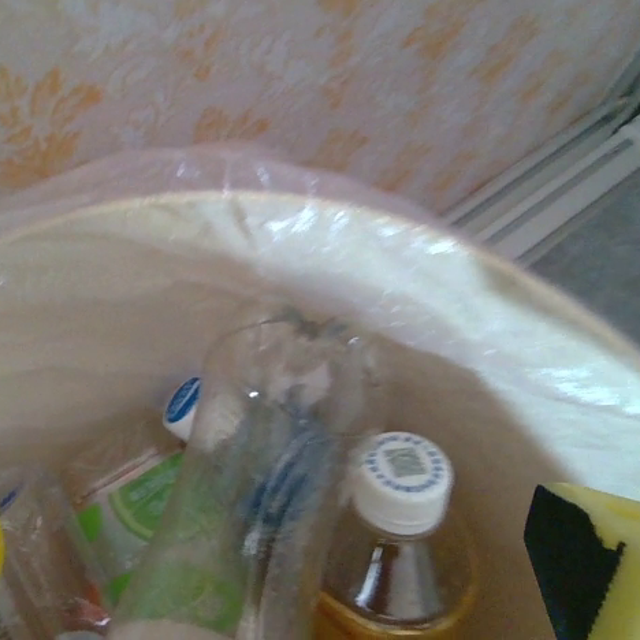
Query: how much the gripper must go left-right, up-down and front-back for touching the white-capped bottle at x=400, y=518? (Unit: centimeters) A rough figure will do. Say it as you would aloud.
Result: right by four centimetres / down by six centimetres / forward by six centimetres
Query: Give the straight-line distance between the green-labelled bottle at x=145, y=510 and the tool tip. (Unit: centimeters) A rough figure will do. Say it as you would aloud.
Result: fifteen centimetres
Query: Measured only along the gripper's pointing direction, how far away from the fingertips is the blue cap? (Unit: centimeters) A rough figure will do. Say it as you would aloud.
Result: thirteen centimetres
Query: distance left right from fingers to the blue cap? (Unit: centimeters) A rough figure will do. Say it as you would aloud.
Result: left by four centimetres
